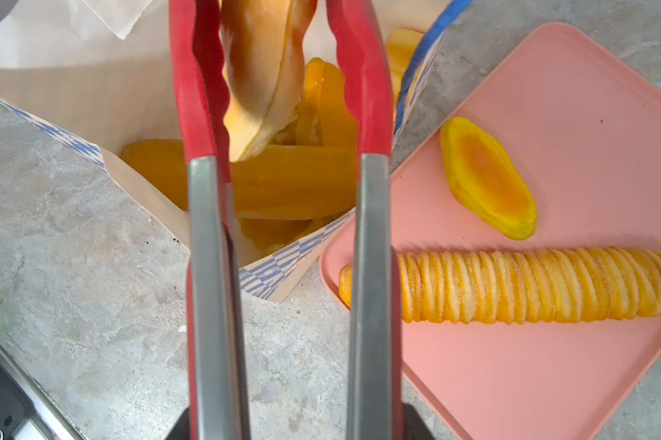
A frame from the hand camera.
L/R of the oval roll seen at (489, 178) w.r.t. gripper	right
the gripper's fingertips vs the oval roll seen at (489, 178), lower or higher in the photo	lower
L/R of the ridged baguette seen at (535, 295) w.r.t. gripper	right
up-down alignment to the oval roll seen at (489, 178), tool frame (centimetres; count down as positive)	9.3
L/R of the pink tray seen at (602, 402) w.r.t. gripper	right
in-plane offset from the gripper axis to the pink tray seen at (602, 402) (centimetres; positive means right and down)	26.5, 24.6
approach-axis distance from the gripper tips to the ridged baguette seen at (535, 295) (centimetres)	23.6
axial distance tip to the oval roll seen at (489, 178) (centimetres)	29.9
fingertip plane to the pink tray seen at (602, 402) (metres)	0.196
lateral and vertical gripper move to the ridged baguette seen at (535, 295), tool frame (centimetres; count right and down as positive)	20.6, 16.8
